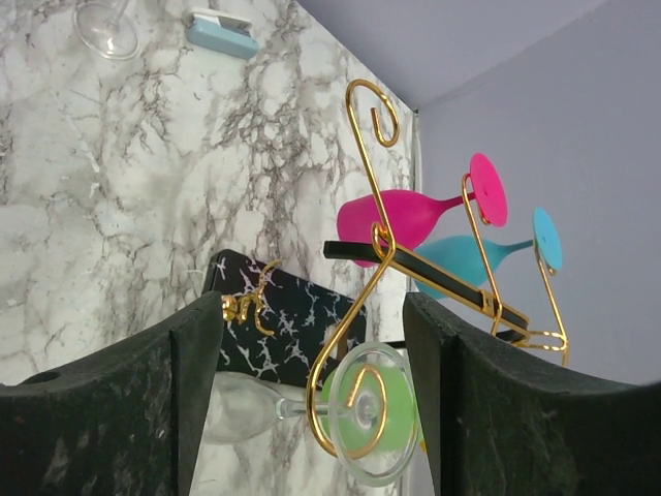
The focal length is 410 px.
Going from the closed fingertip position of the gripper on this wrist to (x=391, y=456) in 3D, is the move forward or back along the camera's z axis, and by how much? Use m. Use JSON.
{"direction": "forward", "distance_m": 0.065}

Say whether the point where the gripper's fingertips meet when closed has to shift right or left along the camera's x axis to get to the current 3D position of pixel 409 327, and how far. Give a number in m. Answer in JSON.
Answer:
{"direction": "right", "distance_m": 0.034}

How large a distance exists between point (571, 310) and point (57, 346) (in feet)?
2.078

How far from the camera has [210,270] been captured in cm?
47.4

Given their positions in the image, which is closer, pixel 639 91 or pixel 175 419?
pixel 175 419

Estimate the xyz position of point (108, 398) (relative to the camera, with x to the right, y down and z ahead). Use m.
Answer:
(-0.039, 0.026, 0.071)

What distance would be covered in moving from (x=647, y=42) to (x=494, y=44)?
0.254 meters

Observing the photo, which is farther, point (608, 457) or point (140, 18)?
point (140, 18)

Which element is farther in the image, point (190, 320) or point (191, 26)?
point (191, 26)

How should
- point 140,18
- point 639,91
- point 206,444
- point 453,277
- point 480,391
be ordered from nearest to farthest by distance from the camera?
1. point 480,391
2. point 453,277
3. point 206,444
4. point 140,18
5. point 639,91

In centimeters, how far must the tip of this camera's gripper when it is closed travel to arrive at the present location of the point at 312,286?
41.8

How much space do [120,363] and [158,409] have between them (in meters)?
0.016

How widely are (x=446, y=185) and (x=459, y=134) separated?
0.393ft

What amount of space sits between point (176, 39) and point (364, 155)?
38.7 centimetres

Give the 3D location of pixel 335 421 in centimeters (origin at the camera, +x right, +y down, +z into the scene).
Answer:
(0.1, 8.0, 19.0)

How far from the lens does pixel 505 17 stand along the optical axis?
74.9 cm

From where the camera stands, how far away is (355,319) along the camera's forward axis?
61.1 centimetres

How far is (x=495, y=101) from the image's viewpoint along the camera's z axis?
82.2 centimetres

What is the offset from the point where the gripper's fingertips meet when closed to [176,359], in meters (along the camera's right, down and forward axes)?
(-0.033, 0.009, -0.047)

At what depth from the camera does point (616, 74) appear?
65.8 cm

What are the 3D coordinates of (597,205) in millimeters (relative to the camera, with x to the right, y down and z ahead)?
(402, -68, 610)

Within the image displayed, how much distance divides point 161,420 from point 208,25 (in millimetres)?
559

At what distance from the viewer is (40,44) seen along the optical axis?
0.405 metres

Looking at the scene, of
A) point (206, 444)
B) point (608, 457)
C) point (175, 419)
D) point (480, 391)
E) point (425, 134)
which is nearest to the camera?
point (608, 457)

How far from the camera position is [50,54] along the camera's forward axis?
40.8 cm

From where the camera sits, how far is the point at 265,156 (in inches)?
22.96

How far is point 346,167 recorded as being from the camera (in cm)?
70.9
